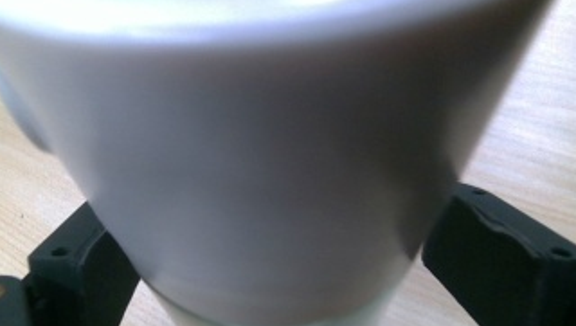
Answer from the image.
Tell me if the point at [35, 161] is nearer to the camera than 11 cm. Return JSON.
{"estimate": false}
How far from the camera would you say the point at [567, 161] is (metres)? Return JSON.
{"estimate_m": 0.175}
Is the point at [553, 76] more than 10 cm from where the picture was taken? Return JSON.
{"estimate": true}
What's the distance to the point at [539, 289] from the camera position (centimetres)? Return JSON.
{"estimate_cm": 6.6}
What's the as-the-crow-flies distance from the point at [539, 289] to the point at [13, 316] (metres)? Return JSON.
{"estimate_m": 0.078}
